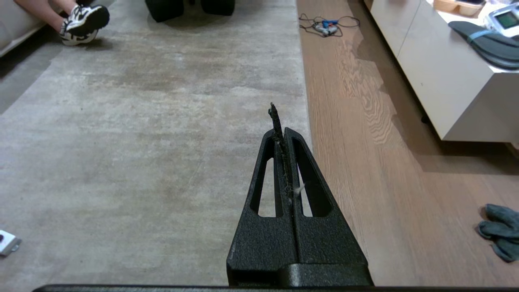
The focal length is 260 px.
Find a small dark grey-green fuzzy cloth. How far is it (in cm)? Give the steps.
Pixel: (498, 230)
Edges: (497, 205), (497, 254)
Apparent span = 254 - 205 = 49 px
Real span ≈ 16.7 cm
Distance = focal length · real span / apparent span = 260 · 16.7 / 49 = 88.6 cm
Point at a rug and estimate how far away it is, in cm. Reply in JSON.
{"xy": [136, 125], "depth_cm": 117.1}
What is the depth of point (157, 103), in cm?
126.5
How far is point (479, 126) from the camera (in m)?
0.92
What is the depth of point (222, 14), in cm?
188.8
